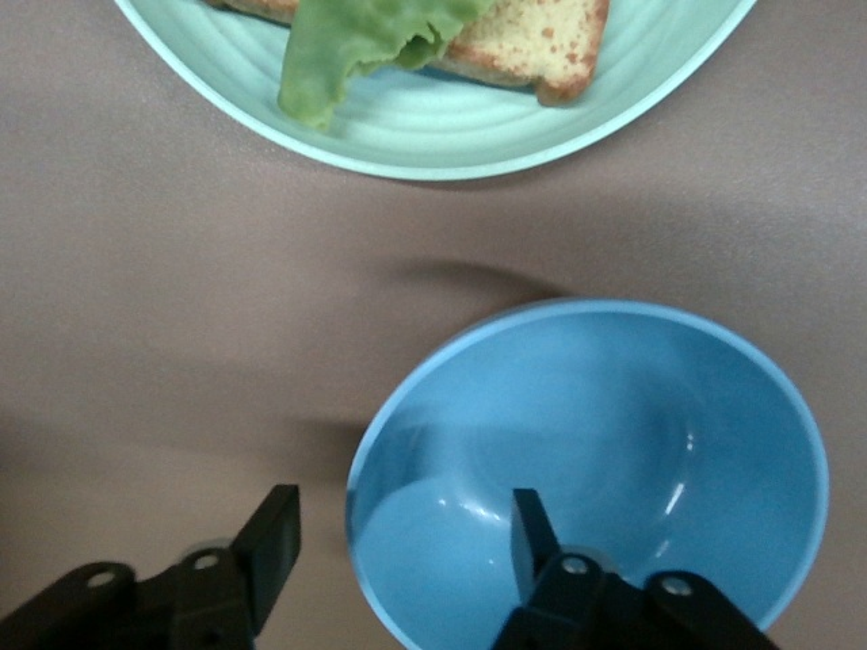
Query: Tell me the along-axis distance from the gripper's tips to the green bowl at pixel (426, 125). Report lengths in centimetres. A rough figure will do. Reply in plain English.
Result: For the fingertips to be even with the green bowl at pixel (426, 125), the arm must advance 1 cm.
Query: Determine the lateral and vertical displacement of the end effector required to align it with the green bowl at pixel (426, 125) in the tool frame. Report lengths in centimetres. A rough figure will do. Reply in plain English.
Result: To line the gripper up with the green bowl at pixel (426, 125) in its own frame, it should move 1 cm to the right and 13 cm up.
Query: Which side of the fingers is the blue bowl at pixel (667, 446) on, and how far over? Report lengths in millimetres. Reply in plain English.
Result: Taken left-right from the claw, the blue bowl at pixel (667, 446) is located 92 mm to the right.
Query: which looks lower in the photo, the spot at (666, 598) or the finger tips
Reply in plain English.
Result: The spot at (666, 598) is lower in the photo.
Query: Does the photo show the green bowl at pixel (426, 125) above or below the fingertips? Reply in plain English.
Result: The green bowl at pixel (426, 125) appears above the fingertips in the photo.
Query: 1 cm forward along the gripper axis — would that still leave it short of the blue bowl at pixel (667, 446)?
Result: yes
